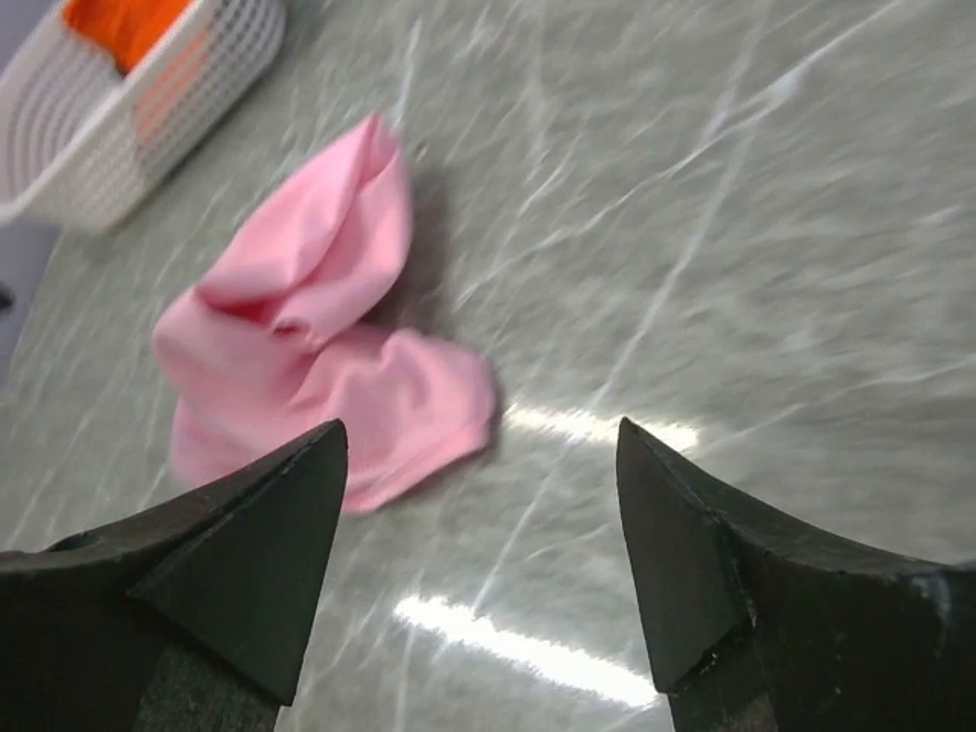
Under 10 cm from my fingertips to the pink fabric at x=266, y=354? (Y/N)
N
